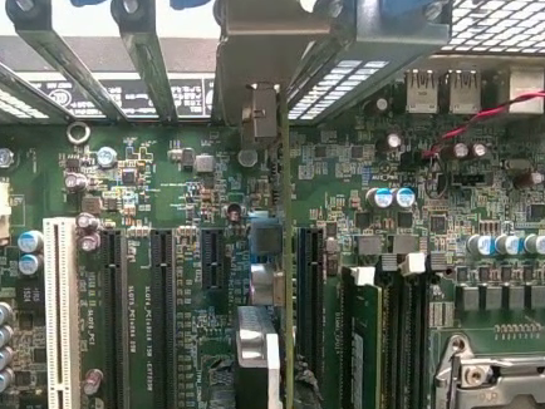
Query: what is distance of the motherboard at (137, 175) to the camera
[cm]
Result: 20.4 centimetres
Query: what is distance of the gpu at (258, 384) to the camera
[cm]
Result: 12.0 centimetres
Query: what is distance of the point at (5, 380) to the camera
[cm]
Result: 18.8 centimetres
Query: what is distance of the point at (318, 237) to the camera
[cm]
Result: 20.7 centimetres
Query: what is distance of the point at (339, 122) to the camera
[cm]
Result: 21.5 centimetres
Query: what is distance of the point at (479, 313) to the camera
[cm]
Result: 22.3 centimetres
